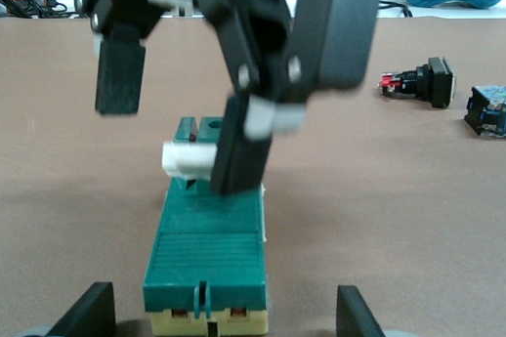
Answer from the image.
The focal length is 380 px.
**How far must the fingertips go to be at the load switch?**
0.038 meters.

